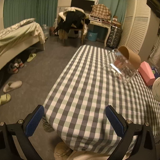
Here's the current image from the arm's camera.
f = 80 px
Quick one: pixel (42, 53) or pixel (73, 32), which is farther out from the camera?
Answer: Pixel (73, 32).
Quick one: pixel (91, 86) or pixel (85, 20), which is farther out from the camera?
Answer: Pixel (85, 20).
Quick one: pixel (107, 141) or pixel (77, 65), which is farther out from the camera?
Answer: Pixel (77, 65).
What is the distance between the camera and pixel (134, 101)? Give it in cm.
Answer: About 16.4 centimeters.
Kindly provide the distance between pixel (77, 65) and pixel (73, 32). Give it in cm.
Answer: About 216.8 centimeters.
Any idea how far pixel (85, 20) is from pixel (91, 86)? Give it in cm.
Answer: About 175.6 centimeters.
